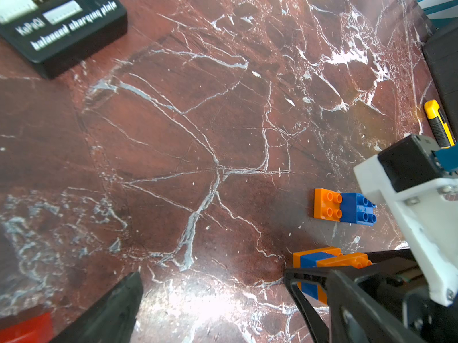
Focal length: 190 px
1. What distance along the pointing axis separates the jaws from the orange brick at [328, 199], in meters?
Roughly 0.113m ahead of the tips.
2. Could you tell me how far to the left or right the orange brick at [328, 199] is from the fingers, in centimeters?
Roughly 10.5cm right for the orange brick at [328, 199].
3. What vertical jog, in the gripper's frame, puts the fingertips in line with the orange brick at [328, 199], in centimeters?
You'd move 3.3cm down.
